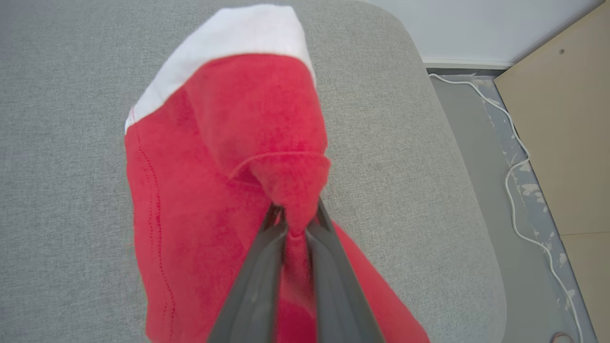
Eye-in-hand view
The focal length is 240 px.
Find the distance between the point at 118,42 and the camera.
about 8.5 inches
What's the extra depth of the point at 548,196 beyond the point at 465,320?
about 21.5 inches
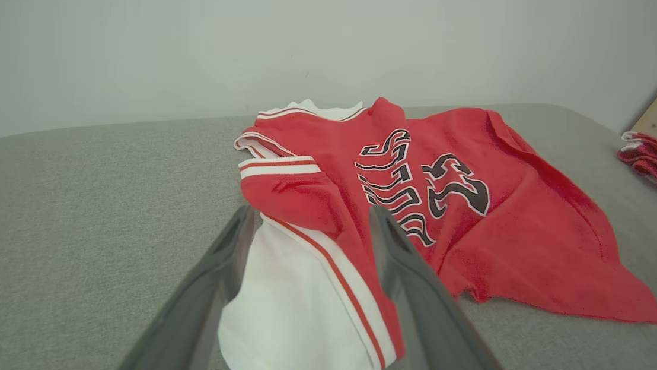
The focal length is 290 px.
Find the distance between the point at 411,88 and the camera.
about 25.5 inches
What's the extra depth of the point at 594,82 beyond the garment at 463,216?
about 23.2 inches
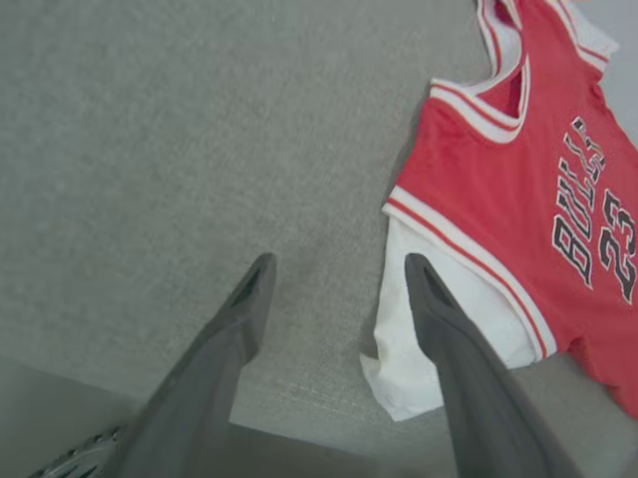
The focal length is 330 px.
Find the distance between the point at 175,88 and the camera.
about 4.7 inches
